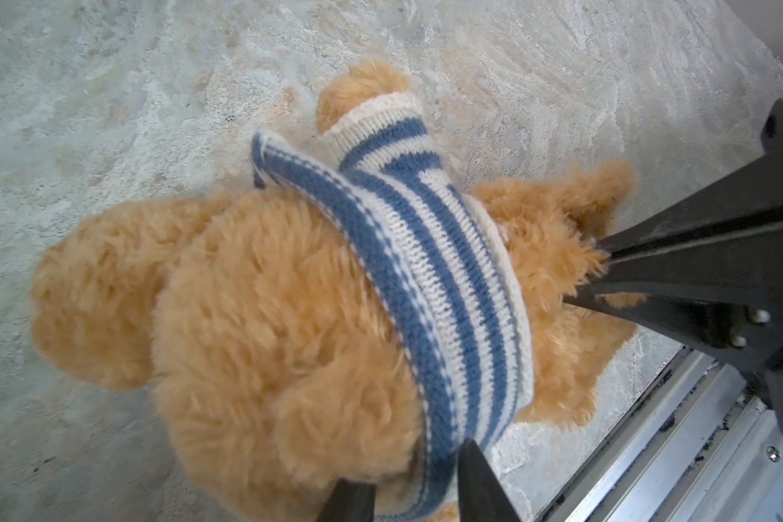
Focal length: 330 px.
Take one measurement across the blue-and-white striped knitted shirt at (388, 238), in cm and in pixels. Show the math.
Physical size ~ 10.9 cm
Edge pixels: (345, 114), (461, 444)
Size in the image = sqrt((461 - 345)**2 + (444 - 114)**2) = 350 px
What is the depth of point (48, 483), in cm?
16.0
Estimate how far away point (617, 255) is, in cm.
12.7
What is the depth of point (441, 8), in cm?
30.6
